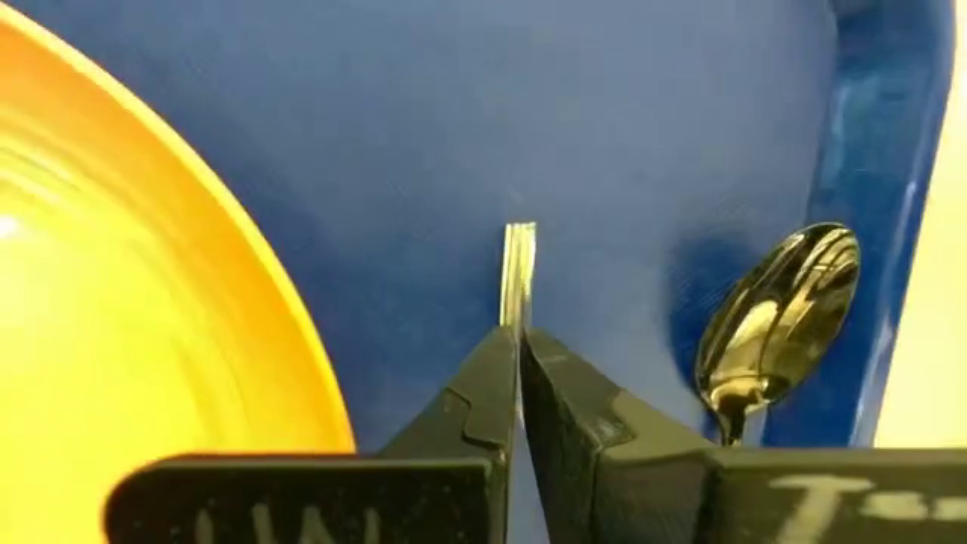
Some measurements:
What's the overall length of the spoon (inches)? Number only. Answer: 2.4
